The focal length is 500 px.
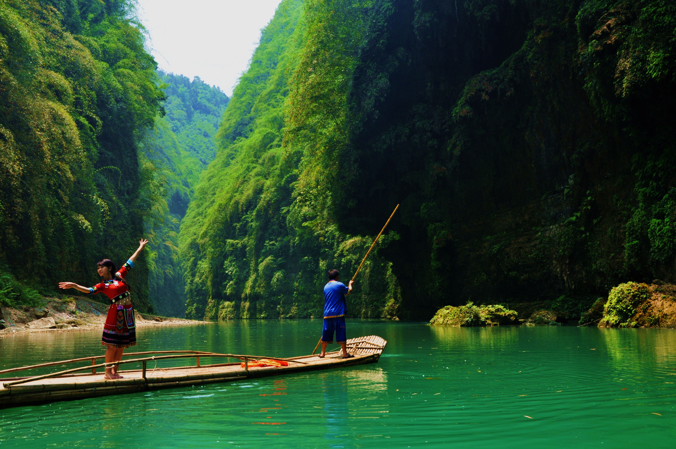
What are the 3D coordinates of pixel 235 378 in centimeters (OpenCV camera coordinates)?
(-149, 226, 732)

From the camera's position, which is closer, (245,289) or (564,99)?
(564,99)

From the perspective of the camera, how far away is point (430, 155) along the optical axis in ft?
78.8

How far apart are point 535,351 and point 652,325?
6.77m

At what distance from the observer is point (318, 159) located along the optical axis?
89.0 feet

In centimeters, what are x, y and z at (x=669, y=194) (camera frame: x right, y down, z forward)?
(1001, -91, 1511)

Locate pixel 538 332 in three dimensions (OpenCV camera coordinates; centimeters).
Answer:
(589, 317, 1469)

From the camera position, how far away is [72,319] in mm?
21766

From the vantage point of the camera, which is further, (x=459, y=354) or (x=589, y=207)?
(x=589, y=207)

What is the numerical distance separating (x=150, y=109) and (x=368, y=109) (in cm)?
1931

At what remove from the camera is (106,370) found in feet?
21.6

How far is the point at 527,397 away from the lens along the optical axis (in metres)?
5.66

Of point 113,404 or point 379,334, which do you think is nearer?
point 113,404

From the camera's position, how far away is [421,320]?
85.2ft

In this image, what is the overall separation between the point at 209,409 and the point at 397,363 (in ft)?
14.5

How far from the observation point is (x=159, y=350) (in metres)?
11.9

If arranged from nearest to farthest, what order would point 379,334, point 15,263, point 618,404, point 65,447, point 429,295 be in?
point 65,447 → point 618,404 → point 379,334 → point 15,263 → point 429,295

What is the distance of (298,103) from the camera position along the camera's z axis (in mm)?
26281

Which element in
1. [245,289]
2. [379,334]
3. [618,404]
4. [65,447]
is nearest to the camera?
[65,447]

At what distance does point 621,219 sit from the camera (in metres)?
17.5

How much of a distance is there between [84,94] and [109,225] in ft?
25.1

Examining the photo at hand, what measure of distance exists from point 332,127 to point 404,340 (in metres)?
16.0

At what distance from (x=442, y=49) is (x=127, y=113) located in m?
21.5
